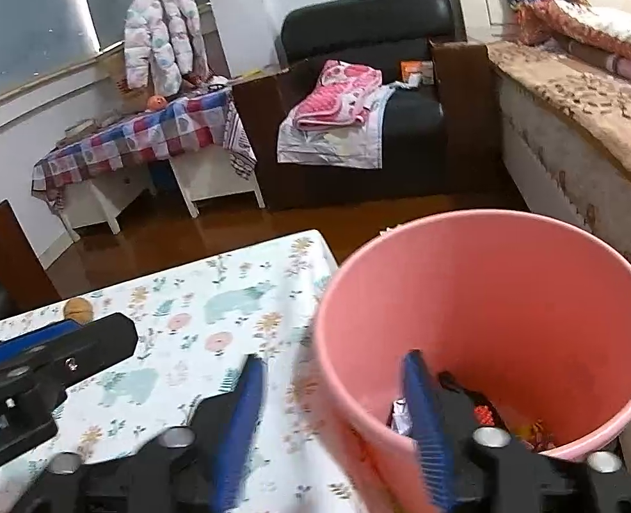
what depth is the surface at (124, 214) at
Answer in cm. A rough figure will do. Format: JSON
Answer: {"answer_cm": 213}
What is the direct line distance between the surface at (361, 265) and the surface at (552, 303) in cm? A rough figure will do. Format: JSON
Answer: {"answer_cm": 17}
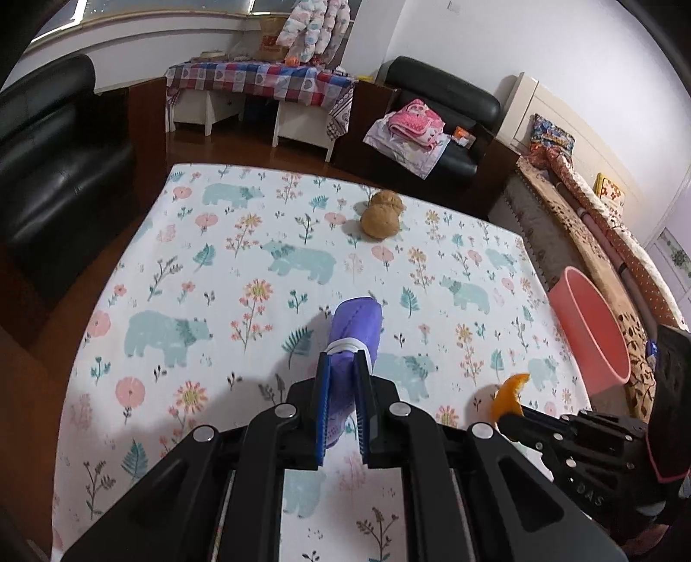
what depth is the surface at (449, 314) at
Answer in cm. A rough figure will do. Format: JSON
Answer: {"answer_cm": 23}
What is the direct line distance between the surface at (487, 164) and the surface at (236, 424) in cm? A rough figure will do. Format: JSON
Answer: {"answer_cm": 147}
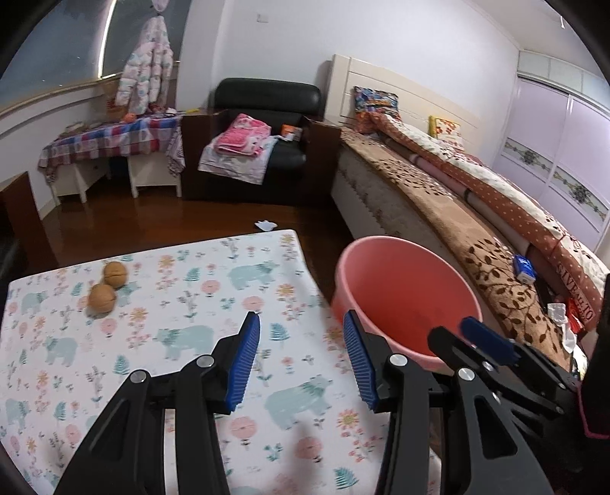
what depth is the surface at (319, 138) at
Answer in cm. A rough figure will do. Format: JSON
Answer: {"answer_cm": 118}
What is the direct line distance between the surface at (248, 160) and the surface at (114, 251) in cm? A rough figure will do. Format: JSON
Answer: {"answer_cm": 87}
